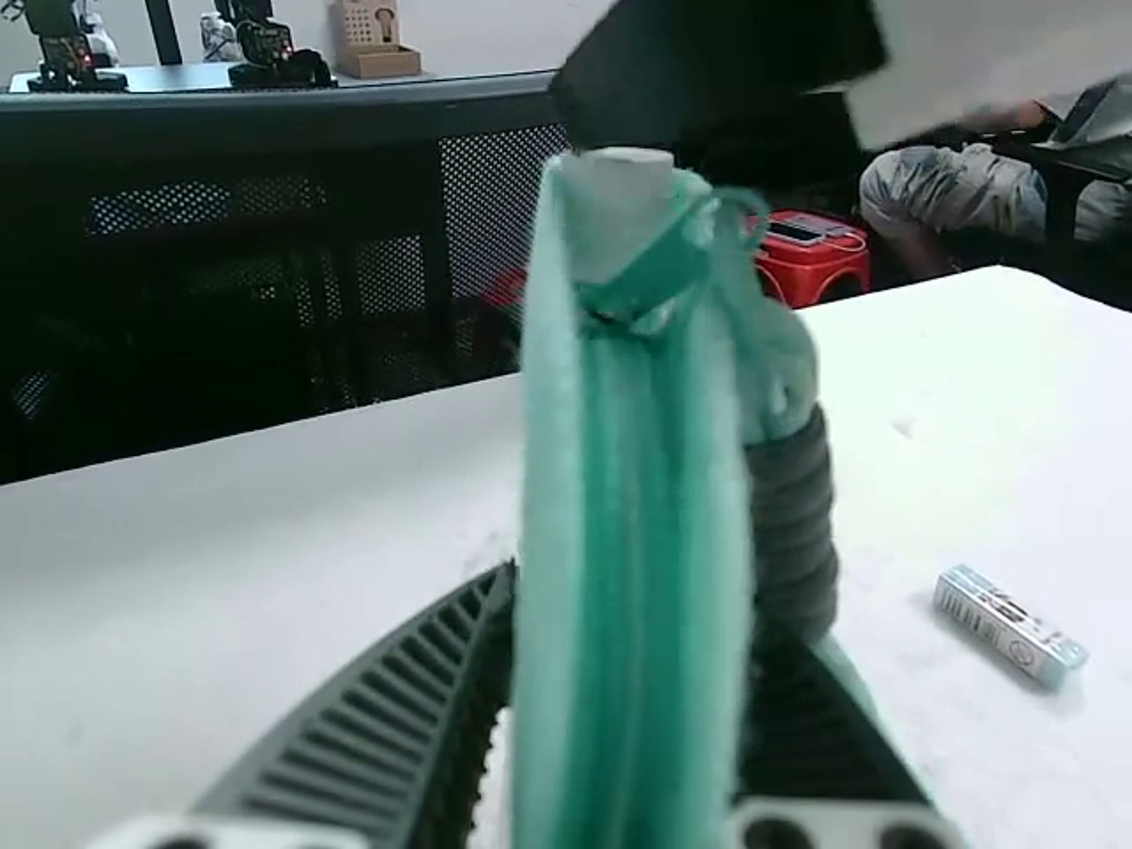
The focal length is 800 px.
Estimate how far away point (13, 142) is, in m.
0.372
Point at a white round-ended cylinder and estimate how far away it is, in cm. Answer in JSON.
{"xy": [618, 177], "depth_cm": 11.6}
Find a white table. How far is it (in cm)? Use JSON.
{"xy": [214, 566], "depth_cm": 37.8}
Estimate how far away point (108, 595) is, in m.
0.365
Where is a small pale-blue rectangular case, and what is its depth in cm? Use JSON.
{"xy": [1007, 623], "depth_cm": 34.0}
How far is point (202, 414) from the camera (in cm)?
55.9
